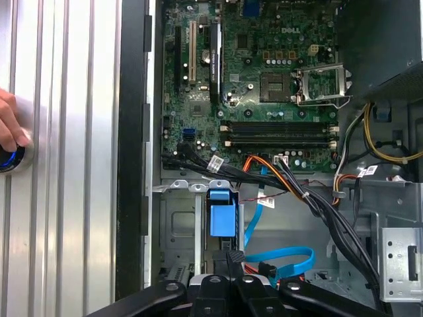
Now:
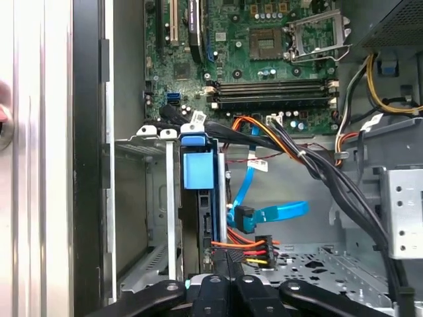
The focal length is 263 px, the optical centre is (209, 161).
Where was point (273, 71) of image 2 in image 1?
[281, 113]
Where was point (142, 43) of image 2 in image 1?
[161, 80]
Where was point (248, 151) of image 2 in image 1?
[257, 189]
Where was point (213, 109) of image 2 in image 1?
[225, 146]
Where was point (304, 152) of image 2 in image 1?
[307, 194]
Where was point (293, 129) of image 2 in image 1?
[296, 167]
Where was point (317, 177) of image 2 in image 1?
[318, 216]
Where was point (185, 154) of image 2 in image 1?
[212, 206]
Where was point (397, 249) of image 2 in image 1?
[387, 293]
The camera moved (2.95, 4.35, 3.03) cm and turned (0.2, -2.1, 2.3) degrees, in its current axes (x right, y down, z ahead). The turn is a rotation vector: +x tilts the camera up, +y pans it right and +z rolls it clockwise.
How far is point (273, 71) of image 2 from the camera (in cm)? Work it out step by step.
In image 1: (281, 113)
Lens distortion: small
Without the rotation = (281, 113) rotated by (-0.2, 2.1, -2.3) degrees = (289, 110)
Shift in y = 110 - 71 = 39 px
Pixels from centre = 110 - 161 = -51 px
Depth = (focal length * move down - pixels from centre * move ahead) / shift = (263 * 4.35 - (-51) * 3.03) / 39 = (1144.05 - (-154.53)) / 39 = 1298.58 / 39 = 33.3 cm
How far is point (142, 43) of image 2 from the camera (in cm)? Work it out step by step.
In image 1: (161, 80)
Lens distortion: small
Without the rotation = (161, 80) rotated by (-0.2, 2.1, -2.3) degrees = (168, 83)
Shift in y = 83 - 43 = 40 px
Pixels from centre = 83 - 161 = -78 px
Depth = (focal length * move down - pixels from centre * move ahead) / shift = (263 * 4.35 - (-78) * 3.03) / 40 = (1144.05 - (-236.34)) / 40 = 1380.39 / 40 = 34.5 cm
